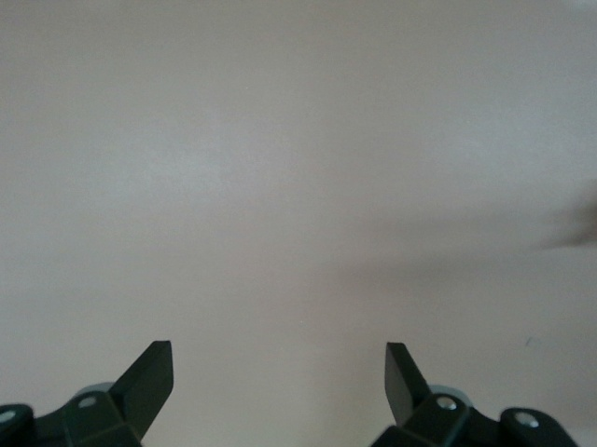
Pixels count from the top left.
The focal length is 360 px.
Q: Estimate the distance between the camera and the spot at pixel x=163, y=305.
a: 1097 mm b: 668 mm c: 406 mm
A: b
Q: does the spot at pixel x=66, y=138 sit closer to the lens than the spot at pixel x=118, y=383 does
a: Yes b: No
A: b
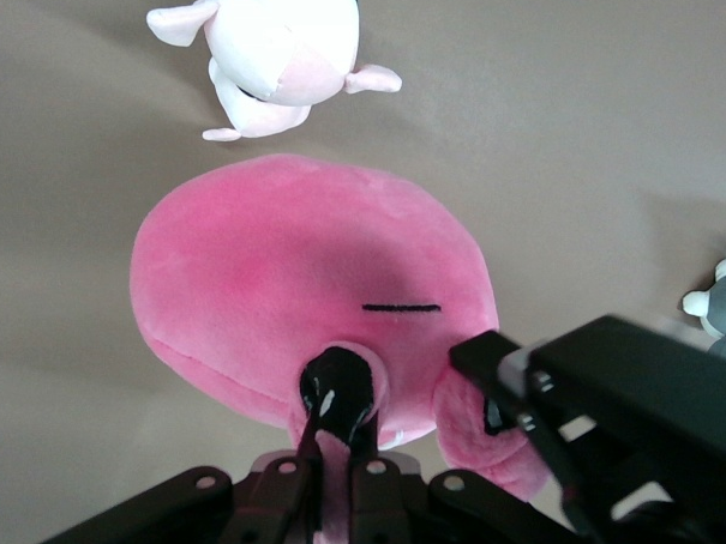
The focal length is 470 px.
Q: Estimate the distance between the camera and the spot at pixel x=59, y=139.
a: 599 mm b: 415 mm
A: b
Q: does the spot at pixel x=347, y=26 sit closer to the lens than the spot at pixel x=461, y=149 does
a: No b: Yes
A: b
